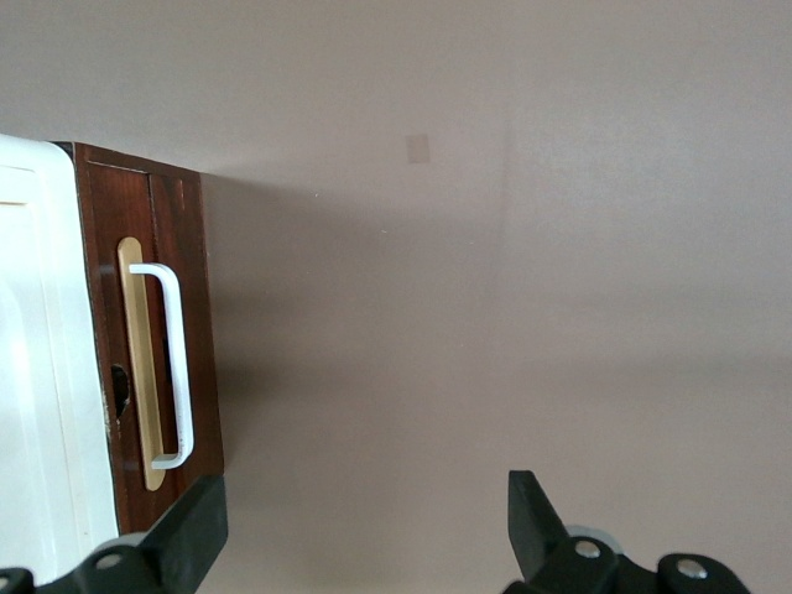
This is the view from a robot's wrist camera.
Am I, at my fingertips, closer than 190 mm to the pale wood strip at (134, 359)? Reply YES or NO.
NO
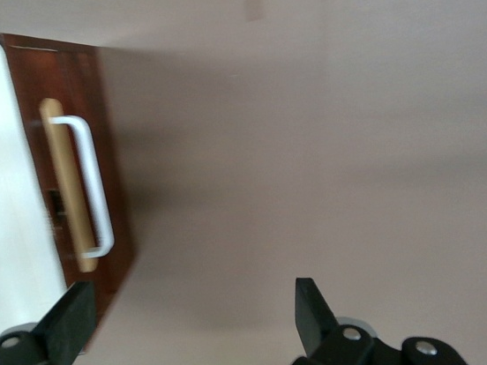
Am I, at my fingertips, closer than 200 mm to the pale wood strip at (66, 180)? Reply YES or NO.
NO
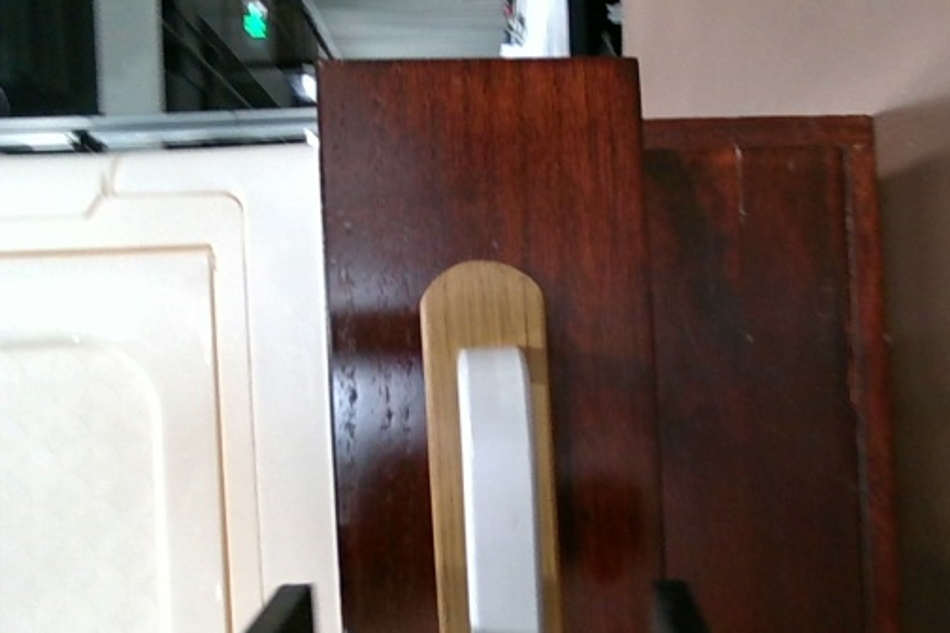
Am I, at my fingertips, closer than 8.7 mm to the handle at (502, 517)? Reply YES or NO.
NO
